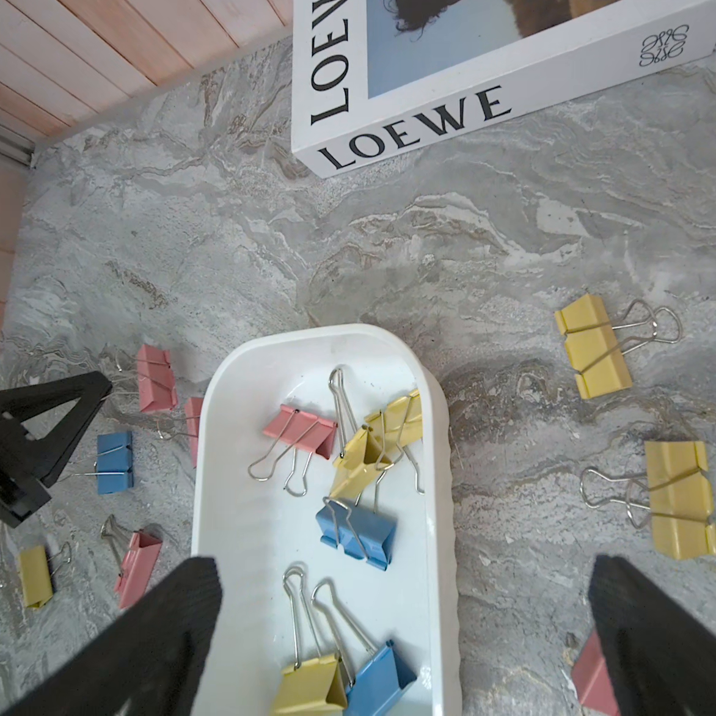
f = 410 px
The off-center distance of the blue clip seen at x=364, y=534 from the gripper centerline is 29 mm to the left.
Only counting the approach direction, the pink clip seen at x=156, y=376 is forward of the fingertip plane by 249 mm.
The lateral move that lines the hand up with the storage box seen at x=421, y=63 is 7 mm to the right.
To be level with the storage box seen at x=421, y=63, the gripper must still advance 260 mm.
In camera coordinates, the blue clip seen at x=364, y=534 has a depth of 260 mm.
In the camera picture, the vertical way to aim at the storage box seen at x=421, y=63 is up.
